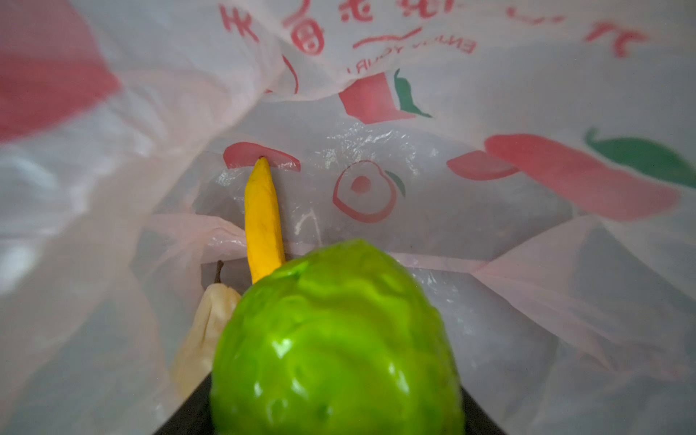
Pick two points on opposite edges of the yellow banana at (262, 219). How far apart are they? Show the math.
Real size ≈ 2.5 cm
Endpoints: (245, 222), (279, 217)
Size in the image = √((279 − 245)² + (222 − 217)²) = 34 px
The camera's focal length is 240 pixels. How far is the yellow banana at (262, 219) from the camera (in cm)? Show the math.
Depth = focal length × real size ÷ size in the image = 240 × 2.5 ÷ 34 = 17.6 cm
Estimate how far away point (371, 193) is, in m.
0.200
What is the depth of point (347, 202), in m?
0.201
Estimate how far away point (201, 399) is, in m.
0.064
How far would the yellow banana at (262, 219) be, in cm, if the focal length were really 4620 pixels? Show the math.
Depth = focal length × real size ÷ size in the image = 4620 × 2.5 ÷ 34 = 339.7 cm
